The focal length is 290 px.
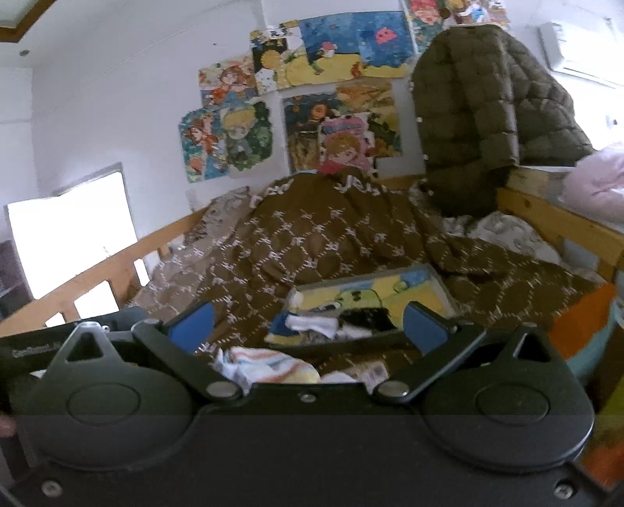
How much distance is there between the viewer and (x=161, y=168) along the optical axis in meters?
1.37

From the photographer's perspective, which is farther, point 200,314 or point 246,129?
point 246,129

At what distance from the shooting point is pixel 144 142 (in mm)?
1340

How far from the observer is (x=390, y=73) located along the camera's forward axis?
1.18 meters

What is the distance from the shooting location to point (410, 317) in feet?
0.38

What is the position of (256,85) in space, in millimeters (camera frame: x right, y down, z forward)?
(-299, -788, 1241)

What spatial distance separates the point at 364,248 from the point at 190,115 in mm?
1149

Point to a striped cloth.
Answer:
[269, 369]

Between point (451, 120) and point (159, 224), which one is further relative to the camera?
point (159, 224)

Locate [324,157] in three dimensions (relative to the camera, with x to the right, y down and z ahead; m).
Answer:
(0.031, -0.412, 1.294)

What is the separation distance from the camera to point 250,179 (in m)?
1.34

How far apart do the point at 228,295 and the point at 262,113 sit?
91.8 cm

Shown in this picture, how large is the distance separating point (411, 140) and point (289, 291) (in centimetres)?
93.1

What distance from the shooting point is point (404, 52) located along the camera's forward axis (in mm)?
1144

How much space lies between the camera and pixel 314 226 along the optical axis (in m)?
0.93

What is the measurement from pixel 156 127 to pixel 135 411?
5.514 feet

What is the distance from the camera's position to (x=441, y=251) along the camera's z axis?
761 mm

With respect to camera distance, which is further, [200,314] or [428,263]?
[428,263]
